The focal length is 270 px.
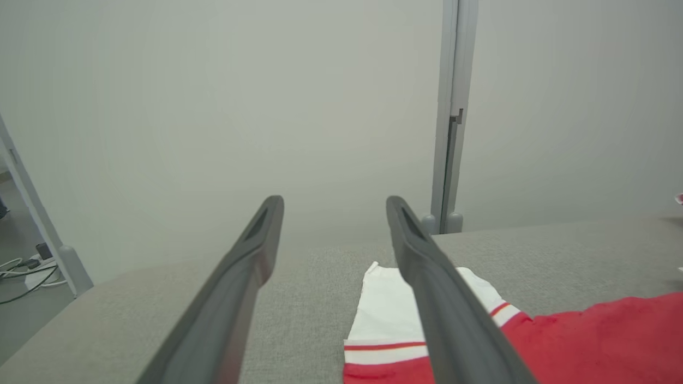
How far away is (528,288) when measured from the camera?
11.20 inches

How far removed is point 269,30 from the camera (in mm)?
523

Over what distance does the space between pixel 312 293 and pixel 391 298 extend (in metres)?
0.092

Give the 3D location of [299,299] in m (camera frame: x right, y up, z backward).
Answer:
(-0.048, -0.122, -0.307)

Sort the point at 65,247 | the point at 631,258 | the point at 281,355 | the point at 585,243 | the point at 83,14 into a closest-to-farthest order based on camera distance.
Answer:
the point at 281,355 → the point at 631,258 → the point at 585,243 → the point at 83,14 → the point at 65,247

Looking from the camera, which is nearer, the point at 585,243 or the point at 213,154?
the point at 585,243

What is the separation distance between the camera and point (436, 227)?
2.388ft

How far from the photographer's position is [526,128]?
2.047ft

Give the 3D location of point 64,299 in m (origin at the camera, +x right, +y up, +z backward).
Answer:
(-0.922, -0.361, -0.850)

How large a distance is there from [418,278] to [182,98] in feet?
2.167

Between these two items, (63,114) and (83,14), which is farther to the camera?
(63,114)

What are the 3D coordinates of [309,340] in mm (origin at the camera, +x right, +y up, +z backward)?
(-30, -140, -255)

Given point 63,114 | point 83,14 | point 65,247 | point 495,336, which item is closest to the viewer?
point 495,336

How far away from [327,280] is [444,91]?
48.5cm

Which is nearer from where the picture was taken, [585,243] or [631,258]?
[631,258]

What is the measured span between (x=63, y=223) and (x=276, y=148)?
25.13 inches

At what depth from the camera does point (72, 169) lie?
632mm

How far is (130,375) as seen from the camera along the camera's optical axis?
0.783ft

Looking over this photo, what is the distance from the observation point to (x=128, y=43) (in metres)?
0.522

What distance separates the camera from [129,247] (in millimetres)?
727

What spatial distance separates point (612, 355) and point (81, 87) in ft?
3.065

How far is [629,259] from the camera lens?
1.017 ft

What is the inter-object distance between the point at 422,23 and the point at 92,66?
2.297 feet
